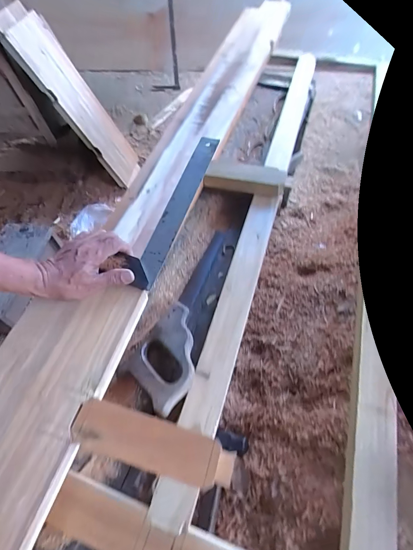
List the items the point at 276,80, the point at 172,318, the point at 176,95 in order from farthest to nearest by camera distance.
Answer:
the point at 176,95 > the point at 276,80 > the point at 172,318

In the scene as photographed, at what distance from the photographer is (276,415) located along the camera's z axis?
72.5cm

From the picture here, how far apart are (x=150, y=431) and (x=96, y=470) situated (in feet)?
0.459

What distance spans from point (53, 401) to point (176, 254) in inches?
12.95

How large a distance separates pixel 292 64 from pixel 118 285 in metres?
0.955

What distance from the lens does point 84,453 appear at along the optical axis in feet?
1.357

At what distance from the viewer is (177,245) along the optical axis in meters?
0.612

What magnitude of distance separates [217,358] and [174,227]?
21.3 centimetres

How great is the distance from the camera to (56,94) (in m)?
1.137

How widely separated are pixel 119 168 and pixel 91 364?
4.758 ft

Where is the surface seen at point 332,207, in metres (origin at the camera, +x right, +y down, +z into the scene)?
(0.531, -0.285, 1.274)

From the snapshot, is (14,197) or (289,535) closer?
(289,535)

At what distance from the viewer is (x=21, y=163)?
1.526 meters

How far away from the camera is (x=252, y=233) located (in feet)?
1.895

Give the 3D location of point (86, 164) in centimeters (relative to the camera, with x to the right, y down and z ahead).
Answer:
(-54.2, -50.2, 136.4)

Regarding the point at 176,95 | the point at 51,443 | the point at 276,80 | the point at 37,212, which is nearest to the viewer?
the point at 51,443

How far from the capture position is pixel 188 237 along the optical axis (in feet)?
2.079

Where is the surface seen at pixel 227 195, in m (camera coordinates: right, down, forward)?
(0.047, -0.181, 0.687)

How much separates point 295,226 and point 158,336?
91.3cm

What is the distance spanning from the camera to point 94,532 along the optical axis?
34.8 centimetres

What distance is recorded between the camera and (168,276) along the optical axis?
1.867ft

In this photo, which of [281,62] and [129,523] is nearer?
[129,523]
